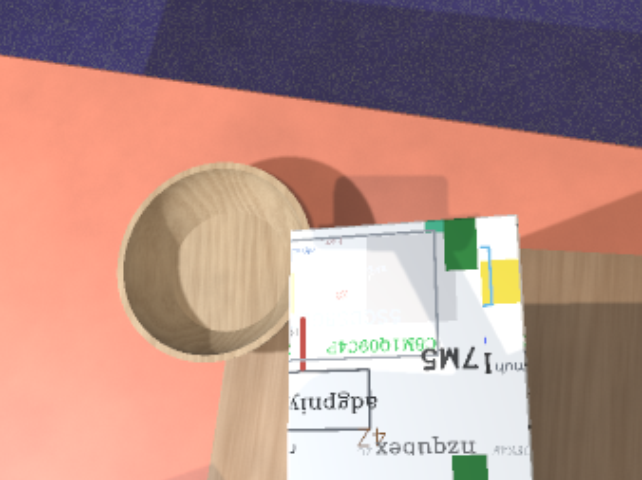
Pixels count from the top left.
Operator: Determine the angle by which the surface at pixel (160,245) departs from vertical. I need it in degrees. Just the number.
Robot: 40
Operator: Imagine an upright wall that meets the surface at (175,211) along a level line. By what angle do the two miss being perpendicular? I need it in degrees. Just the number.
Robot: 53
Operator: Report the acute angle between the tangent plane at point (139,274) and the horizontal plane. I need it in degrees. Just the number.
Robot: 59
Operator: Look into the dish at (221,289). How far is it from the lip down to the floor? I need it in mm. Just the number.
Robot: 23
